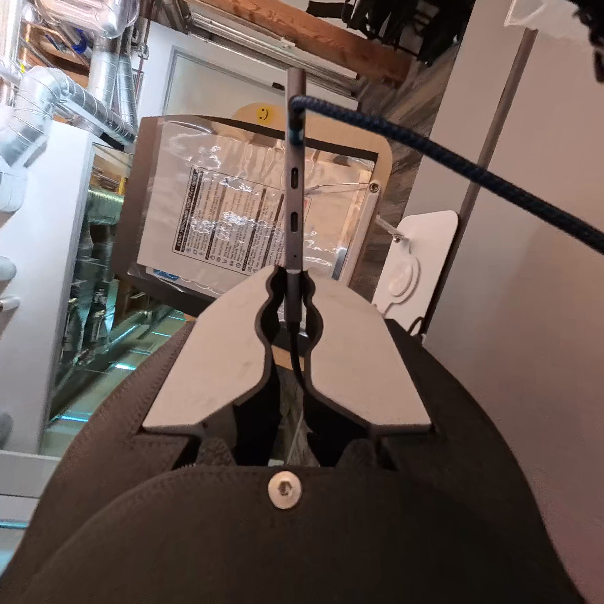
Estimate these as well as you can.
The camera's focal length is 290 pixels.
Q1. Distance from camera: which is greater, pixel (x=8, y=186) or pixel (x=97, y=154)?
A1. Pixel (x=97, y=154).

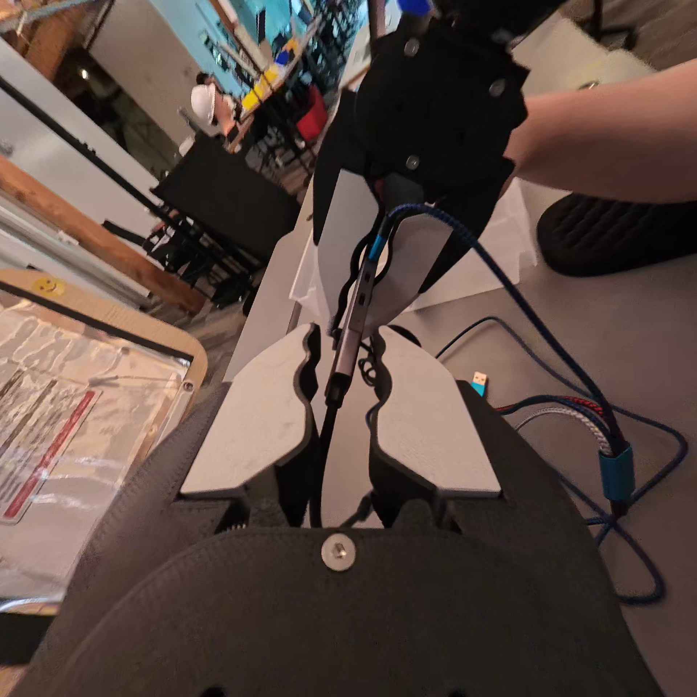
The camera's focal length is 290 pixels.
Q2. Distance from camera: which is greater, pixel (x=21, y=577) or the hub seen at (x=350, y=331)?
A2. Pixel (x=21, y=577).

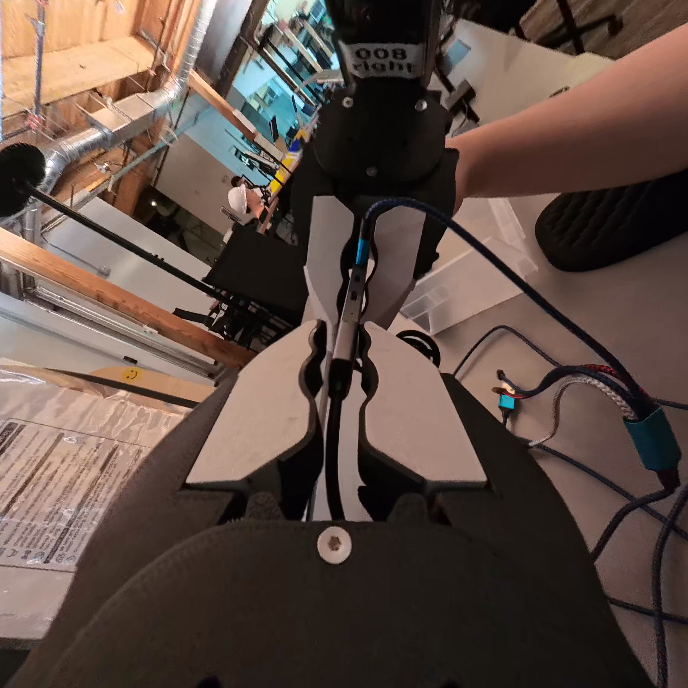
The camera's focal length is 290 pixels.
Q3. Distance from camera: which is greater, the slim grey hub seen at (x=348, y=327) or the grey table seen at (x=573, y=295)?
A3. The grey table.

